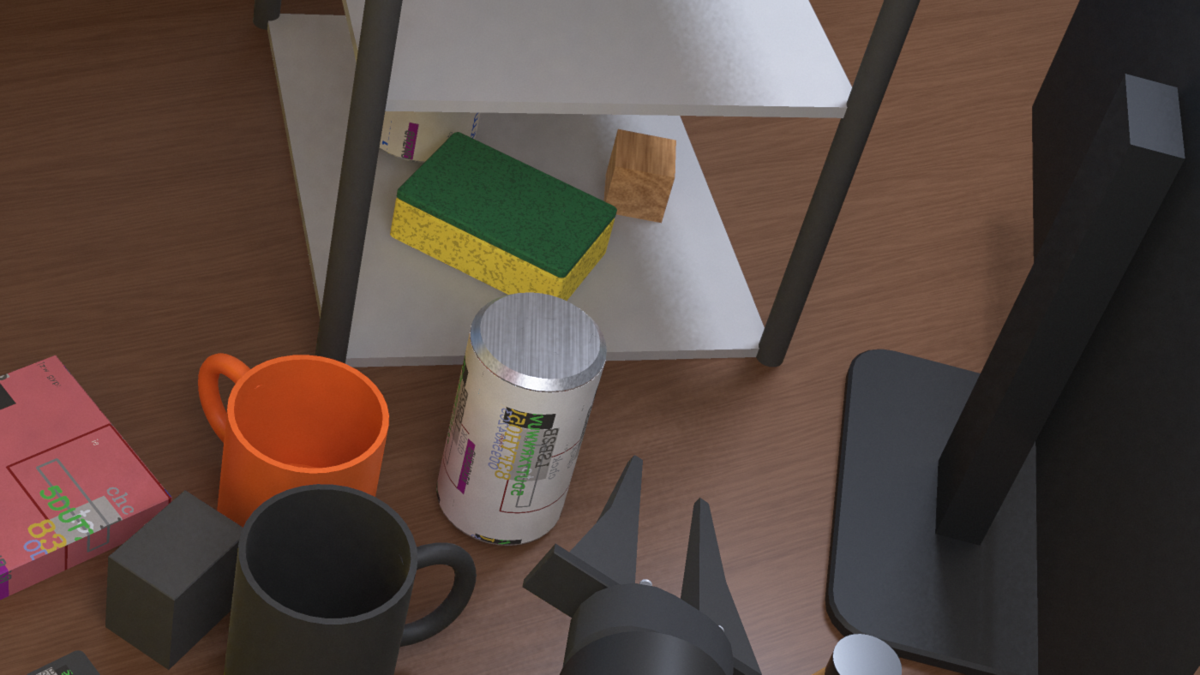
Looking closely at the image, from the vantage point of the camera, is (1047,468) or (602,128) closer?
(1047,468)

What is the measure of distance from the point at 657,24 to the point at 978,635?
35.7cm

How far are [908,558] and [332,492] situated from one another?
32.7 cm

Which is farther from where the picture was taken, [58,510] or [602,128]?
[602,128]

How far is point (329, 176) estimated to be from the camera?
1.145 m

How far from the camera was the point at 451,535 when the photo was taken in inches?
38.49

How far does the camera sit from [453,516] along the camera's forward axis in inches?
38.34

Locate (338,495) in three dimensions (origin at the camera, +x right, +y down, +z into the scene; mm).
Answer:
(-116, 70, 857)

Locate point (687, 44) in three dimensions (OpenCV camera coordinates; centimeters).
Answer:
(4.5, -15.3, 100.4)

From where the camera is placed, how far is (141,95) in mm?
1174

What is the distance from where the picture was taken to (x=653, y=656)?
67.9cm

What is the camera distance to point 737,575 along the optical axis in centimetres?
99.7

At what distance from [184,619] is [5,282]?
266 millimetres

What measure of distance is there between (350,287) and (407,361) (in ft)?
0.249

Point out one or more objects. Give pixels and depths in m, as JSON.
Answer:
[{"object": "can", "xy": [519, 417], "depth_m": 0.910}, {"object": "sponge", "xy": [501, 220], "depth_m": 1.092}]

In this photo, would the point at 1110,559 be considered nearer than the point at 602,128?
Yes

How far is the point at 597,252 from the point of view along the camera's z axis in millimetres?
1120

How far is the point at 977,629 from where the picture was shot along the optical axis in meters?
0.991
